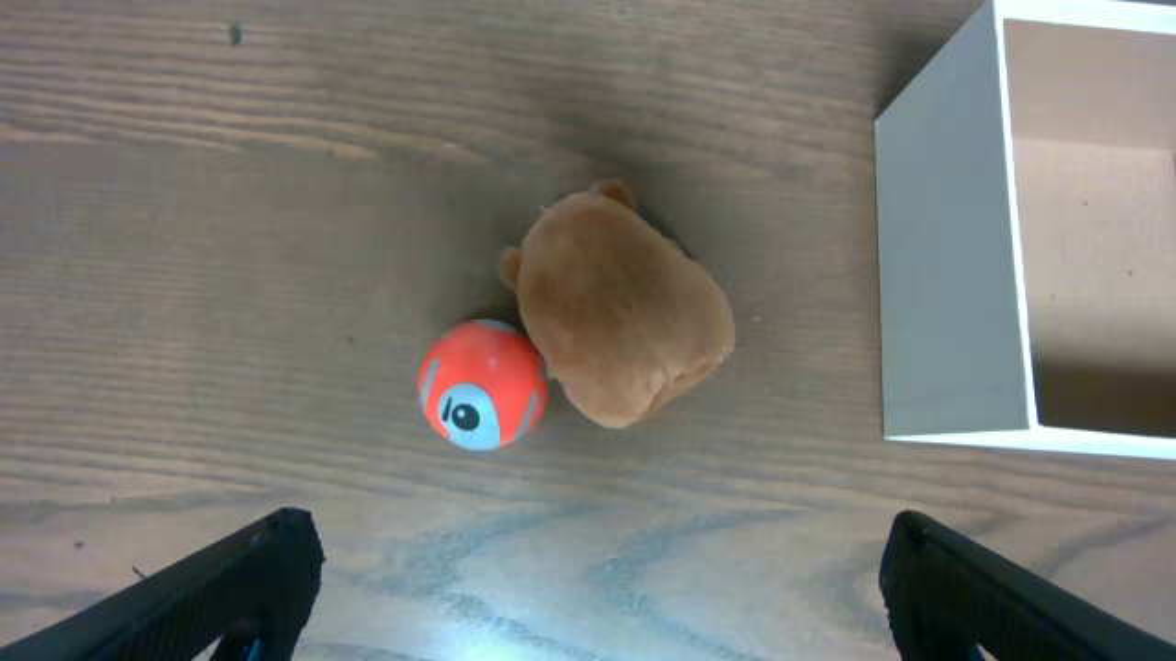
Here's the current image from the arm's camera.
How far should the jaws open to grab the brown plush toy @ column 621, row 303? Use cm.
7.2 cm.
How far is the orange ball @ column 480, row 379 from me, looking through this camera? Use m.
0.252 m.
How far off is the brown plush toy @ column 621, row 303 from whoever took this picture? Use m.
0.232 m.
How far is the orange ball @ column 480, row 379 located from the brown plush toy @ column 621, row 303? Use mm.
69 mm.
